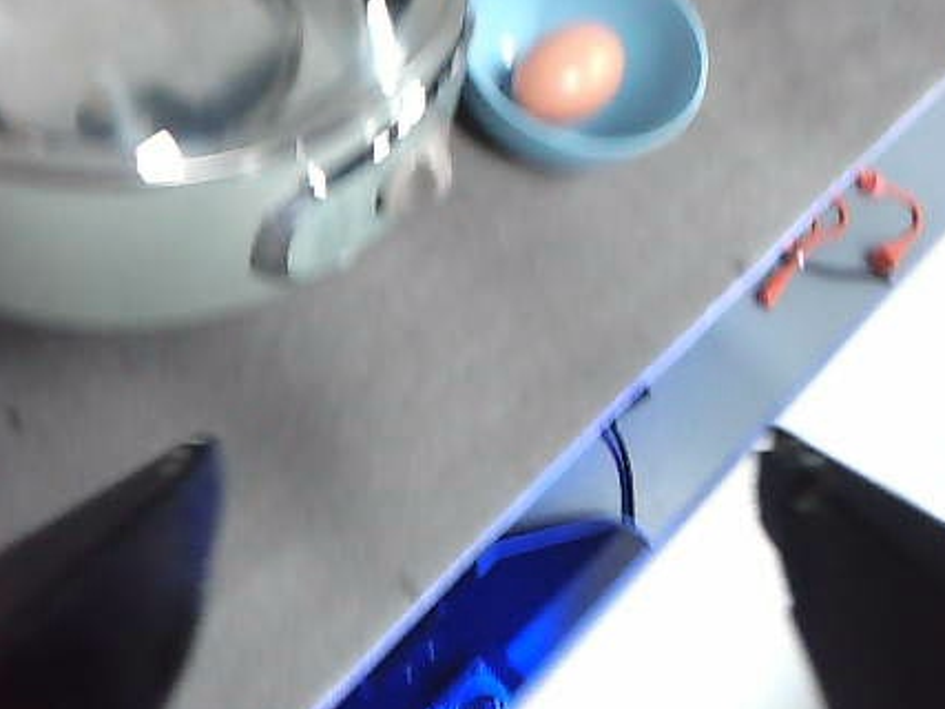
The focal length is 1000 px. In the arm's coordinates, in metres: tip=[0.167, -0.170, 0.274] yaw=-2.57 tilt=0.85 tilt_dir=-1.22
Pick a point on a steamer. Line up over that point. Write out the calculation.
Steamer: at (56, 262)
Going straight down, the gripper lands at: (317, 657)
Gap right in the image ≈ -0.095 m
Gap up in the image ≈ 0.102 m
Image right, in the arm's axes = (cos(yaw), sin(yaw)) = (cos(-2.57), sin(-2.57)) = (-0.841, -0.541)
Image up, in the arm's axes = (-sin(yaw), cos(yaw)) = (0.541, -0.841)
Move = gap right × image right + gap up × image up = -0.095 × (-0.841, -0.541) + 0.102 × (0.541, -0.841) = (0.135, -0.034) m
Target = tip + move = (0.167, -0.170) + (0.135, -0.034) = (0.302, -0.204) m
Length of the move = √(0.135² + (-0.034)²) = 0.139 m
Lined up before moving (within 0.02 m)? 0.139 ≥ 0.02, so no
